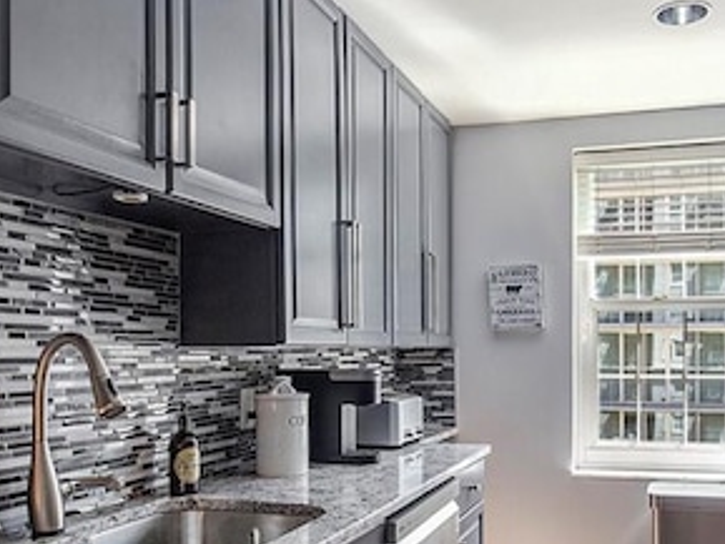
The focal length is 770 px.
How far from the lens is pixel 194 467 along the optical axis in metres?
2.14

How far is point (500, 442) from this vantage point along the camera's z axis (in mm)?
3868

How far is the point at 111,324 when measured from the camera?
2.09 m

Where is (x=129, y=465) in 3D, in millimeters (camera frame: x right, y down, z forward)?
(-593, 508, 2093)

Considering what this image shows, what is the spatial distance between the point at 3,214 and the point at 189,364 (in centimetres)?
77

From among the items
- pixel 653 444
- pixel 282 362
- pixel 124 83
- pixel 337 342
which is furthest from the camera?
pixel 653 444

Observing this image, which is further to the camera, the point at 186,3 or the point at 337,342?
the point at 337,342

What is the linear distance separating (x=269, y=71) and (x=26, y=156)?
0.86 m

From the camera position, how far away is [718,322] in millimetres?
3666

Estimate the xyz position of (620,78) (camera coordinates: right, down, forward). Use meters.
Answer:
(1.12, -0.83, 3.28)

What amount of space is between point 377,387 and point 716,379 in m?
1.97

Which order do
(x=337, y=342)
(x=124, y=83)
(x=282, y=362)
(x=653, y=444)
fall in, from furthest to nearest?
(x=653, y=444) > (x=282, y=362) > (x=337, y=342) > (x=124, y=83)

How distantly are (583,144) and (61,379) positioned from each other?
9.22 ft

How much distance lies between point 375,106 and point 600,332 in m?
1.77

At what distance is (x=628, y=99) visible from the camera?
3.55 metres

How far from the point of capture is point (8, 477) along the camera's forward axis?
1747 millimetres

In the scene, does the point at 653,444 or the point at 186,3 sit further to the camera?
the point at 653,444

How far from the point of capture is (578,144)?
386 cm

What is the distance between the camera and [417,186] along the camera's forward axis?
11.4 feet

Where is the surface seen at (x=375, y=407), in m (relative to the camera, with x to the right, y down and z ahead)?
(0.06, 0.52, 2.92)

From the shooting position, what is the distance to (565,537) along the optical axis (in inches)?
145

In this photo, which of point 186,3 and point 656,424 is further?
point 656,424

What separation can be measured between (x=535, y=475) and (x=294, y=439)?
181cm
